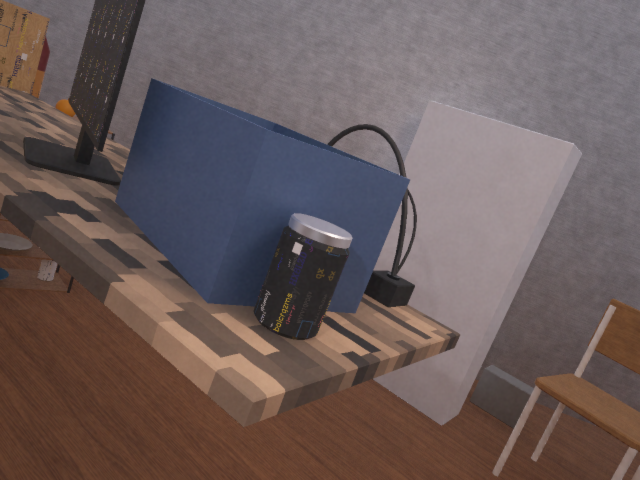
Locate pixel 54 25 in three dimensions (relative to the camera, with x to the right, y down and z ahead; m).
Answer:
(-1.544, -1.248, 3.046)

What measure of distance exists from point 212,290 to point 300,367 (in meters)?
0.150

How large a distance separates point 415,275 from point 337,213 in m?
1.930

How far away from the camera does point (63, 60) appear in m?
3.079

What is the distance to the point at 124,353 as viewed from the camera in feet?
6.791

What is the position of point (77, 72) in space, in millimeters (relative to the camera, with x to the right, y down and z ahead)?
(-563, -389, 1217)

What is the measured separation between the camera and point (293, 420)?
2.056m

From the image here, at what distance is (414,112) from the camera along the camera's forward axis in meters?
2.981

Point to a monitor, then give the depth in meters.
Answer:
[94,93], 0.954 meters

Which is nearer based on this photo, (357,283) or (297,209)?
(297,209)

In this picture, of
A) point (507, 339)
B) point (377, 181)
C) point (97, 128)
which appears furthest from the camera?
point (507, 339)

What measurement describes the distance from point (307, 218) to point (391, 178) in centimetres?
16.6

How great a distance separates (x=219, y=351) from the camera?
530 mm

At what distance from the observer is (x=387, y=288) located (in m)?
0.903

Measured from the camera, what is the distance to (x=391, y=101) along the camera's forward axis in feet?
9.775

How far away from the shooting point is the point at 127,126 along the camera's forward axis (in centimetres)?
312.2

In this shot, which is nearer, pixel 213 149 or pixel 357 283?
pixel 213 149

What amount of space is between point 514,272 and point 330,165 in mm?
1876
